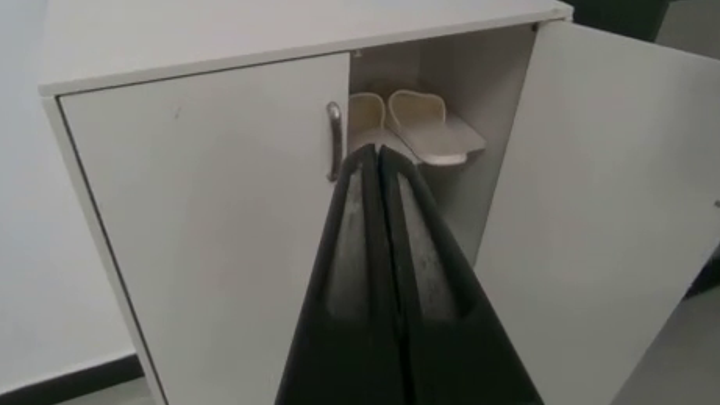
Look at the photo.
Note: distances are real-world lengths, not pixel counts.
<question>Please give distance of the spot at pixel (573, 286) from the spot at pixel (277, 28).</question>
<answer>48.2 cm</answer>
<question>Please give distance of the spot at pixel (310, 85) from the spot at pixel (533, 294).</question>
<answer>44.6 cm</answer>
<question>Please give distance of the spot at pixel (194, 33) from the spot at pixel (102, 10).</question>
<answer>11.5 cm</answer>
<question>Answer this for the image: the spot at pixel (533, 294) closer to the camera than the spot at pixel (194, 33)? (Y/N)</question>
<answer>N</answer>
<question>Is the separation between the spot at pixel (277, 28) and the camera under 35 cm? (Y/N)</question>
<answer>N</answer>
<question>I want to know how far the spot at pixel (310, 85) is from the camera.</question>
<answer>45.7 cm</answer>
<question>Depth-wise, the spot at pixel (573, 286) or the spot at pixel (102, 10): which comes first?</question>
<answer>The spot at pixel (102, 10)</answer>
